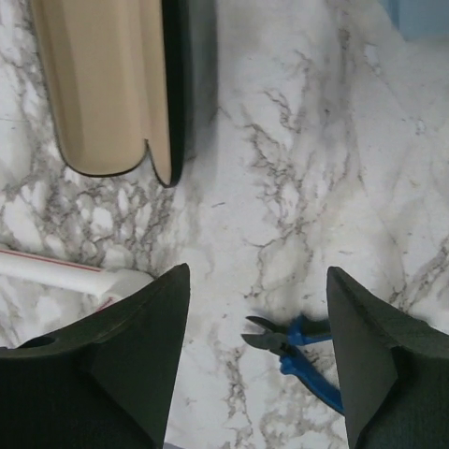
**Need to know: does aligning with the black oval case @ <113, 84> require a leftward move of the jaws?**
Yes

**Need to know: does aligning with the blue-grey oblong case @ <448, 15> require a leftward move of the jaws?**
No

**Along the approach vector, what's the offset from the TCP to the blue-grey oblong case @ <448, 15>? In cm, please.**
Roughly 14.1 centimeters

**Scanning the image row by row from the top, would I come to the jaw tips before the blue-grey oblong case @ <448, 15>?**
No

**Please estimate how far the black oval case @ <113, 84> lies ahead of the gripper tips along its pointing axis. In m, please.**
Roughly 0.166 meters

